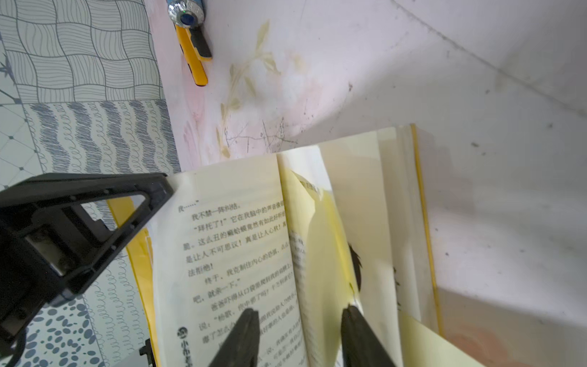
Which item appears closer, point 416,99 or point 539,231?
point 539,231

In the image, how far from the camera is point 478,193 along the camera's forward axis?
0.10 meters

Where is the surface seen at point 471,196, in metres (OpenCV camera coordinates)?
(0.076, 0.005, 0.103)

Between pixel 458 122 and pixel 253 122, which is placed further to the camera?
pixel 253 122

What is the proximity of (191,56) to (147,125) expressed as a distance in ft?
1.24

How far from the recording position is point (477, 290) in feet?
0.36

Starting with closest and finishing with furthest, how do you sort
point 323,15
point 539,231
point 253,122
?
1. point 539,231
2. point 323,15
3. point 253,122

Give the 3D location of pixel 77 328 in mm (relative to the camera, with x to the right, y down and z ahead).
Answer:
(-523, 328, 593)

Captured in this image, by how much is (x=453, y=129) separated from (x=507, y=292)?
6.7 cm

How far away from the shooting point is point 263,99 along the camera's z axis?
8.76 inches

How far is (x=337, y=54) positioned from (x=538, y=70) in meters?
0.09

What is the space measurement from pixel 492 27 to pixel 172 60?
1.679 ft

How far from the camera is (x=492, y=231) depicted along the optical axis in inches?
3.90

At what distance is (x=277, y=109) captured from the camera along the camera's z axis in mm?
208

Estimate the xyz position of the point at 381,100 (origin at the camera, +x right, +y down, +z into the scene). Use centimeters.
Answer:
(4.7, -4.1, 12.6)

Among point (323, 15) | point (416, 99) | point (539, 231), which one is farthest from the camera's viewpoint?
point (323, 15)

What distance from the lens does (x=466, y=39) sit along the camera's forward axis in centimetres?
9.2

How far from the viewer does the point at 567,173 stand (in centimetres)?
7.8

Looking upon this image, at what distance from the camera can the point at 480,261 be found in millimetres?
105

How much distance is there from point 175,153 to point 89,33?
0.969 ft

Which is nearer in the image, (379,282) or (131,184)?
(379,282)

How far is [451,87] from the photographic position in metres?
0.10

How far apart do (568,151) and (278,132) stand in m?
0.17
